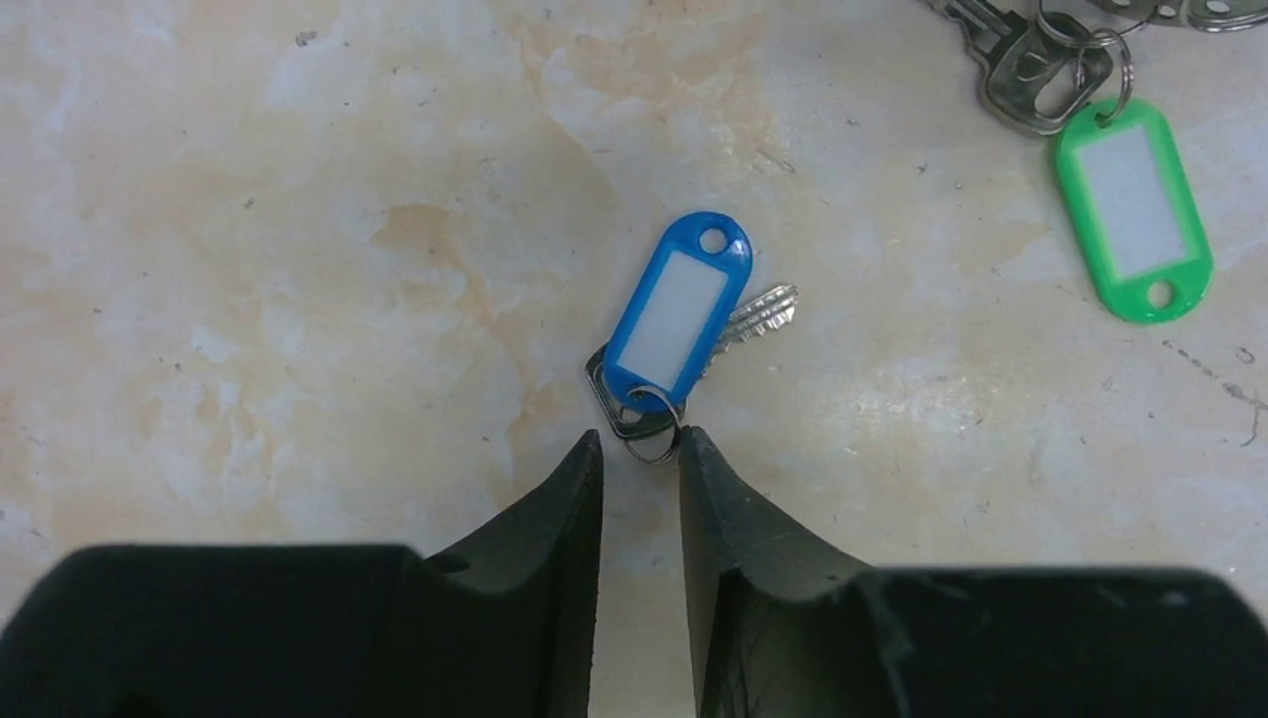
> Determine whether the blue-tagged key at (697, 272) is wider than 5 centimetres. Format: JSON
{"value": false}
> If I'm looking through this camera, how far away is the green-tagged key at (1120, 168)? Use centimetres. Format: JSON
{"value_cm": 13.5}
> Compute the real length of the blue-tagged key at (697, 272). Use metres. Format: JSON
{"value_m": 0.049}
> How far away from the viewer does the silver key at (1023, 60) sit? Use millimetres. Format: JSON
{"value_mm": 138}
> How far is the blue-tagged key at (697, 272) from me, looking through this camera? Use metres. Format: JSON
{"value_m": 0.149}
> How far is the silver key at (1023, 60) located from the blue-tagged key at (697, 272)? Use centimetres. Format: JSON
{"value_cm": 8.3}
